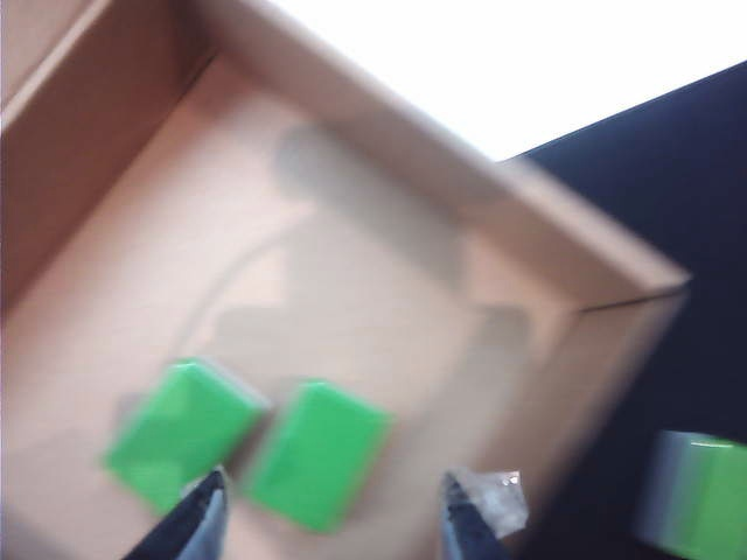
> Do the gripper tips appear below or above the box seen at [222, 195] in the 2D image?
below
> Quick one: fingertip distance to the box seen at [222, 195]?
14.2 centimeters
